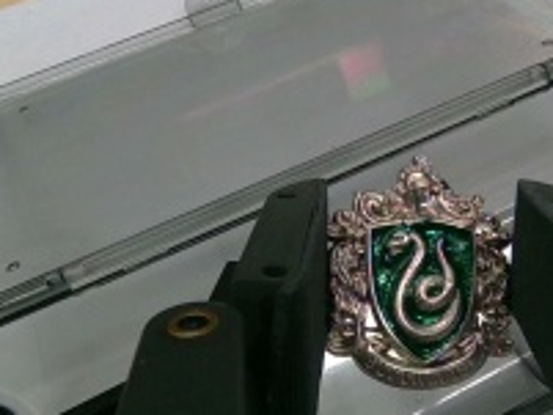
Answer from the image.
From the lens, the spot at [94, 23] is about 26.2 cm away.
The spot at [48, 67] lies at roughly 25.3 cm from the camera.
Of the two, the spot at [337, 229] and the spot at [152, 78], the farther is the spot at [152, 78].
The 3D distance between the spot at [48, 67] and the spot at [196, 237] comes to 14.7 cm.
